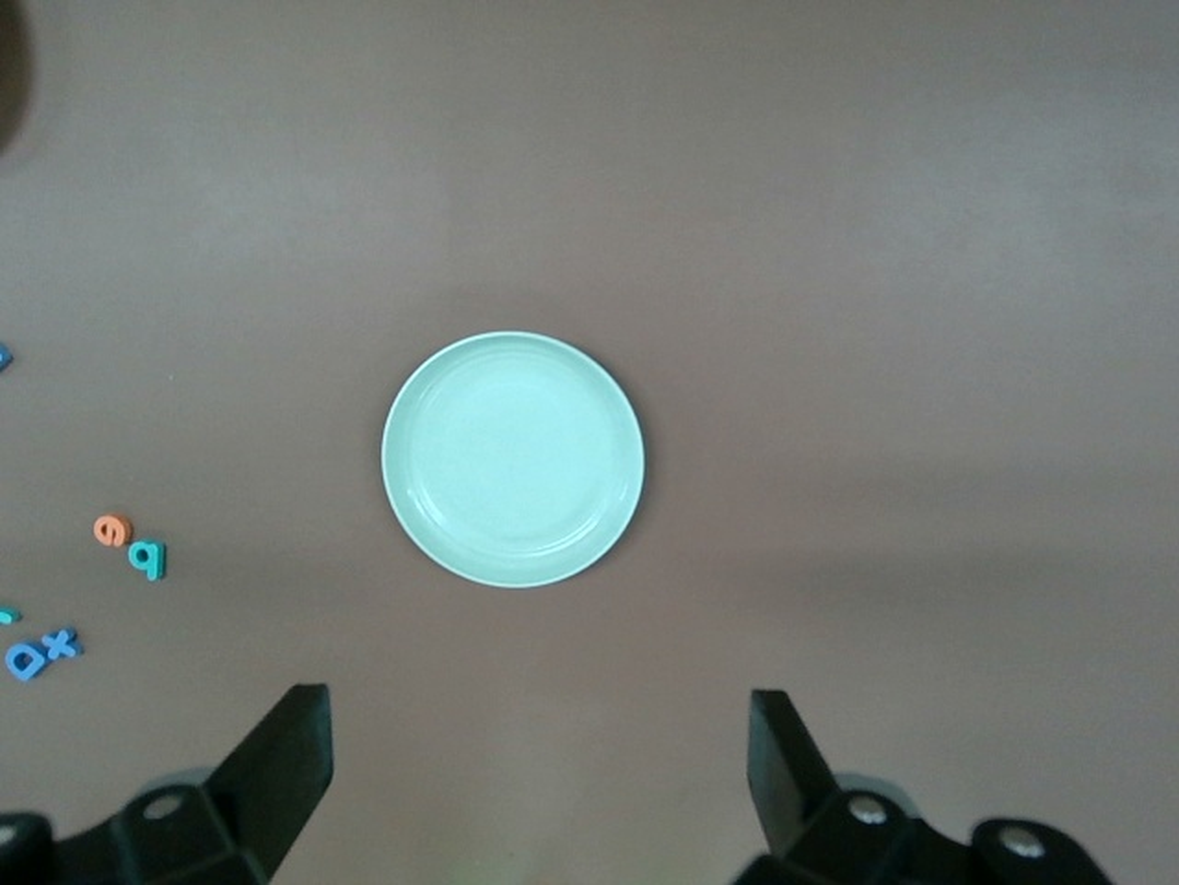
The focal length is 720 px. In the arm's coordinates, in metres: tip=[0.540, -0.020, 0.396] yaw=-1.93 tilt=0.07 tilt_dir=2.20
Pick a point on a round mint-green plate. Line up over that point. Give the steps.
Round mint-green plate: at (513, 441)
Spot straight below the gripper: (594, 435)
Error right in the image: about -0.063 m
Error up in the image: about -0.006 m
Image right, in the arm's axes = (cos(yaw), sin(yaw)) = (cos(-1.93), sin(-1.93)) = (-0.352, -0.936)
Image up, in the arm's axes = (-sin(yaw), cos(yaw)) = (0.936, -0.352)
Move = error right * image right + error up * image up = -0.063 * (-0.352, -0.936) + (-0.006) * (0.936, -0.352) = (0.017, 0.061) m
Goal = tip + move = (0.540, -0.020) + (0.017, 0.061) = (0.557, 0.041) m
Length of the move = sqrt(0.017^2 + 0.061^2) = 0.063 m
Lined up before the move (within 0.02 m)? 0.063 >= 0.02, so no
